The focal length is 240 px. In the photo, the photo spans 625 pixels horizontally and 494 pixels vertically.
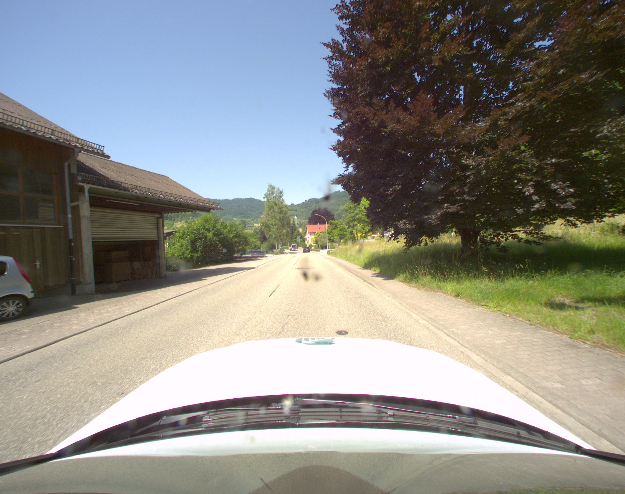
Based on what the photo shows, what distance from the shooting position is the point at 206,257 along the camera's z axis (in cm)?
2919

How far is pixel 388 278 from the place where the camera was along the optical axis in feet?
32.9

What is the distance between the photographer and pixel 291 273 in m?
14.2

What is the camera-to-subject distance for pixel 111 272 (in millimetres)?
16361

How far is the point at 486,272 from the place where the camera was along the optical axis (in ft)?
25.4

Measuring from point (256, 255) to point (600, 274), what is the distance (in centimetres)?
4053

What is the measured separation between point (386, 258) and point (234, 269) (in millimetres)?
12367

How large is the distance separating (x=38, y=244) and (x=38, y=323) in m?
4.15

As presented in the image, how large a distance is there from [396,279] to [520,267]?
3.78 m

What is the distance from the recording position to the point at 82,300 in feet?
27.2

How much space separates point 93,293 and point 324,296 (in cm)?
919

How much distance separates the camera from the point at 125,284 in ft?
51.7

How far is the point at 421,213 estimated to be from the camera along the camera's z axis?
292 inches

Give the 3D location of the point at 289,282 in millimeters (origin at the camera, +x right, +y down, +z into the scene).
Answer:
(-974, 1521, 10436)

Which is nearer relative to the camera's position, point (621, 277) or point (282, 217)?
point (621, 277)

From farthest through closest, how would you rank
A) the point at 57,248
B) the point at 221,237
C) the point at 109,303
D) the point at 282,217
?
the point at 282,217
the point at 221,237
the point at 57,248
the point at 109,303

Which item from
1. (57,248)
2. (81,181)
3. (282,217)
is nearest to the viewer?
(57,248)

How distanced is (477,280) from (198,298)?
28.1ft

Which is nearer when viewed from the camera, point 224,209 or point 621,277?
point 621,277

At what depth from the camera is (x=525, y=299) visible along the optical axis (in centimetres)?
515

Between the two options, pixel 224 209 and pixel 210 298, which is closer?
pixel 210 298

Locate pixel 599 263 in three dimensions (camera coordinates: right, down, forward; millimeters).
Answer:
(8309, 474, 7066)

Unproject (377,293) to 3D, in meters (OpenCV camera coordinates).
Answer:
(2.06, 1.45, 7.76)
